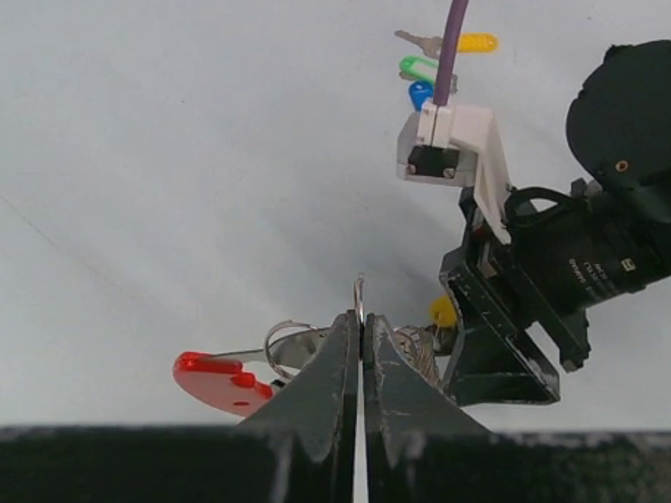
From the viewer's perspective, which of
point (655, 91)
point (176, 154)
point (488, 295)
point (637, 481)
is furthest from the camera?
point (176, 154)

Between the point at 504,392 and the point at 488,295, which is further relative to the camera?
the point at 504,392

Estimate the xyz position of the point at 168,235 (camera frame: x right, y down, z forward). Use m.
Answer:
(-0.125, -0.012, 0.437)

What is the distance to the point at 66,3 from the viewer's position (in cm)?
54.6

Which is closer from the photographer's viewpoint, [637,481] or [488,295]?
[637,481]

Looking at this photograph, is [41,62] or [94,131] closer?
[94,131]

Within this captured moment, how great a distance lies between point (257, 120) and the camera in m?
0.490

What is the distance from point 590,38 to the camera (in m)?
0.554

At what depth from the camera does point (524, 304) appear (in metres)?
0.289

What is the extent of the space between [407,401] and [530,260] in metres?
0.215

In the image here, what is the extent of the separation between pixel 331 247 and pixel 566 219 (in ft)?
0.647

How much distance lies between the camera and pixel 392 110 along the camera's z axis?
0.501m

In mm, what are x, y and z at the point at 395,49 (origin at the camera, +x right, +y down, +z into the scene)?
(57, -189, 535)

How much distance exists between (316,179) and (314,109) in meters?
0.073

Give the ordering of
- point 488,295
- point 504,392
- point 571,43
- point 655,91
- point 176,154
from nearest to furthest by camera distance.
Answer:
point 655,91
point 488,295
point 504,392
point 176,154
point 571,43

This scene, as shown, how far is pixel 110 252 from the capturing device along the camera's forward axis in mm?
428

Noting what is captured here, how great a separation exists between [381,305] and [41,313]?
23.6 cm

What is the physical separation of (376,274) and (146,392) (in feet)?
0.585

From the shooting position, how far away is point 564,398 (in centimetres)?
39.0

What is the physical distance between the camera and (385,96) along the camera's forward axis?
1.666ft

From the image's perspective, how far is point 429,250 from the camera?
438mm

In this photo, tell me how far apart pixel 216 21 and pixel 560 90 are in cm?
32.6

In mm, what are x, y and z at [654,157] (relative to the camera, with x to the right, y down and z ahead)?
(115, -34, 199)
